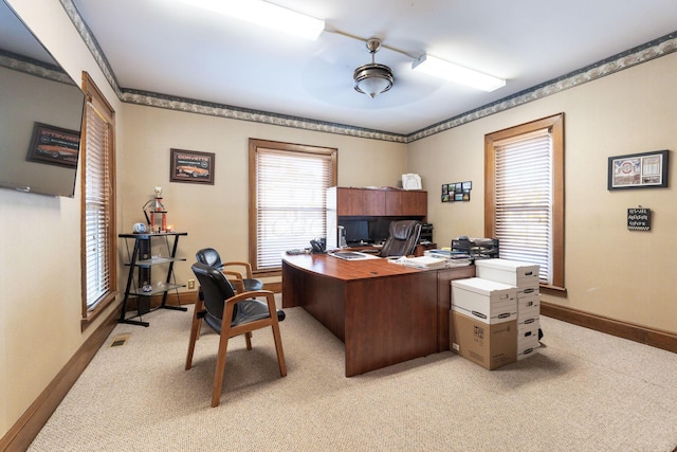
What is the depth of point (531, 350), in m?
2.453
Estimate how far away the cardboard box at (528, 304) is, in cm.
243.8
